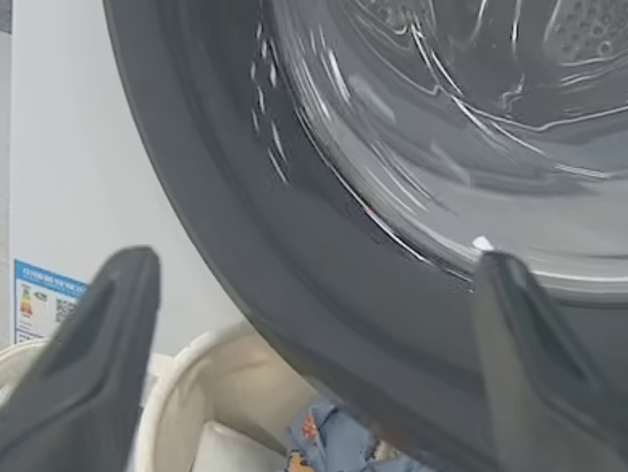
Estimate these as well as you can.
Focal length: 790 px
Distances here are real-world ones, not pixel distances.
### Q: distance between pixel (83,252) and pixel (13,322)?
122 mm

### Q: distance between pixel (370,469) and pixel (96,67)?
304 mm

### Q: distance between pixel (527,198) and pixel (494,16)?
117 mm

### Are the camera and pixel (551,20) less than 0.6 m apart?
yep

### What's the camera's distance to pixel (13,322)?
665 mm

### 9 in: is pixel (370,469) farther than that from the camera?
yep

